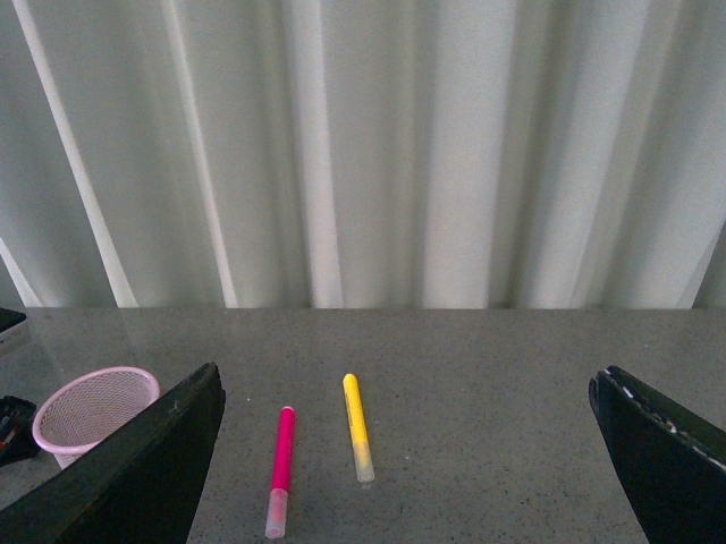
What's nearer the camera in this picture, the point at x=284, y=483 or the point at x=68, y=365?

point at x=284, y=483

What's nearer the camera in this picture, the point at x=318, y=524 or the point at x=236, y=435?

point at x=318, y=524

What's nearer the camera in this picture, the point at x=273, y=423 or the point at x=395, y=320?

point at x=273, y=423

